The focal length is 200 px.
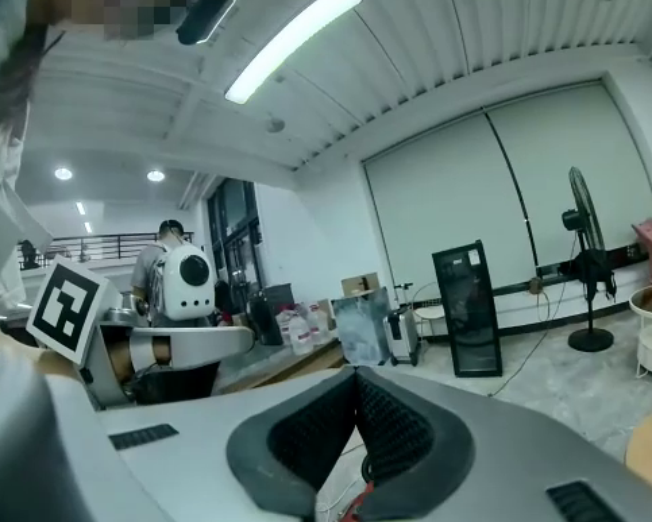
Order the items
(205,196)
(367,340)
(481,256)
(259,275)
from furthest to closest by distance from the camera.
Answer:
(205,196), (259,275), (367,340), (481,256)

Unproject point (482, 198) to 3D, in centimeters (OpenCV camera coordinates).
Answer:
(177.3, -74.0, 186.2)

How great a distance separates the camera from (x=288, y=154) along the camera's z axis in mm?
2870

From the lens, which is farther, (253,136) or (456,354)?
(253,136)

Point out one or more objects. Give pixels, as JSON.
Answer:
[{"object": "white backpack", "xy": [180, 282]}, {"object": "standing fan", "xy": [586, 266]}]

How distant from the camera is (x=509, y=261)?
1.723 meters

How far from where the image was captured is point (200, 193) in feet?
21.418

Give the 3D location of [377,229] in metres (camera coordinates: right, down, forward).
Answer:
(0.694, -0.429, 2.678)

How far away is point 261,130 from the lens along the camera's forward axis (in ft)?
7.361

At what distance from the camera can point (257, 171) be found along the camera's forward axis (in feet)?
9.132

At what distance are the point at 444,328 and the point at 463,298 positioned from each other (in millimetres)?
978

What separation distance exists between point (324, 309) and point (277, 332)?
78.7 cm

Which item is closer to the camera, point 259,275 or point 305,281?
point 305,281

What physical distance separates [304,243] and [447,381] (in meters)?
2.789

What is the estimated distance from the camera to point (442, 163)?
6.947ft

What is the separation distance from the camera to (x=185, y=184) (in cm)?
611.7

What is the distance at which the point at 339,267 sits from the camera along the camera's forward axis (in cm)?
297.7

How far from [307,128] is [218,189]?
5272mm
